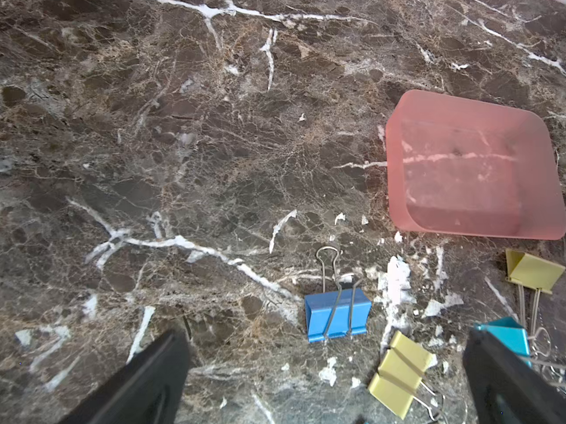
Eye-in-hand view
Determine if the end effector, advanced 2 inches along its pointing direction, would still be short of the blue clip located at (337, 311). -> yep
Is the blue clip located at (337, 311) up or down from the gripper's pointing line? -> down
